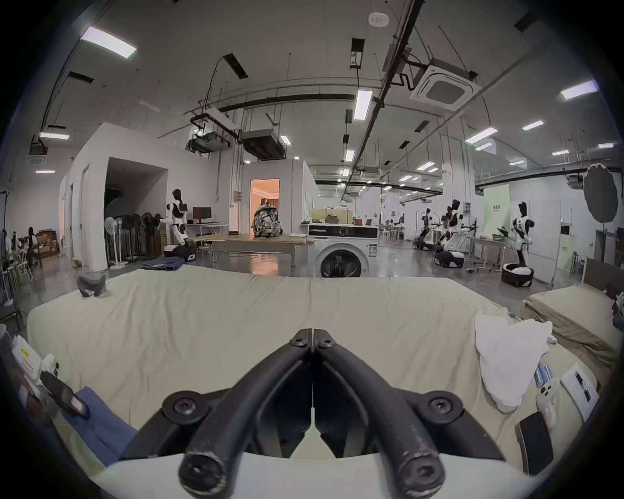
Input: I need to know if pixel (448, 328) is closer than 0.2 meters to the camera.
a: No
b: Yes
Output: a
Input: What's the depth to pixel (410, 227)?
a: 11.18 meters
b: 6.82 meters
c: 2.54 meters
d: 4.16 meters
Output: b
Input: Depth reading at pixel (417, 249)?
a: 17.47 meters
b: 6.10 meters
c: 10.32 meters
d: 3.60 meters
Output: b
